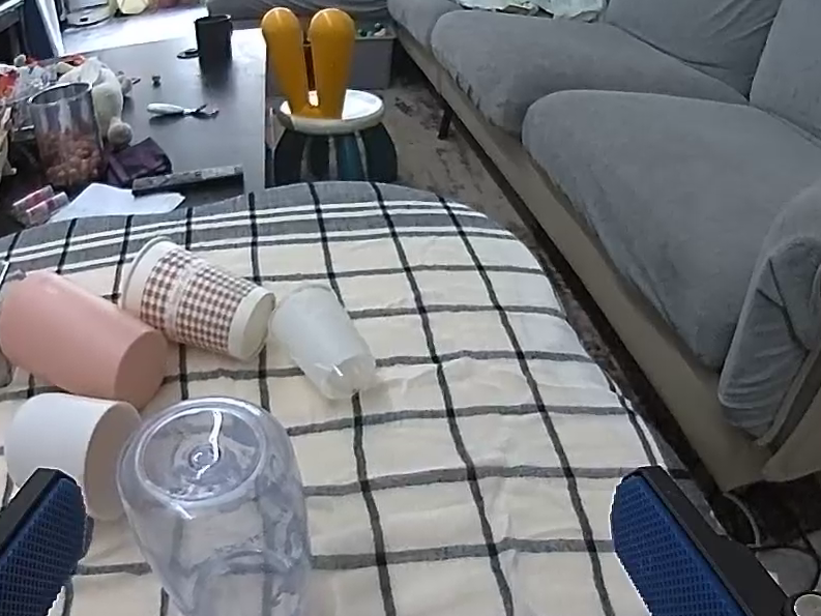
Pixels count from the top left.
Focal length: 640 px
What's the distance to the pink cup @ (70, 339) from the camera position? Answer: Approx. 37.9cm.
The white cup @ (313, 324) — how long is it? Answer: Approx. 7.7cm.
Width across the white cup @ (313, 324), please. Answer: Approx. 4.4cm.
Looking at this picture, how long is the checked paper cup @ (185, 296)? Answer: Approx. 10.5cm.
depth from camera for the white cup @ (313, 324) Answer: Approx. 40.6cm.
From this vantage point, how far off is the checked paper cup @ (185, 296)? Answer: Approx. 41.6cm.
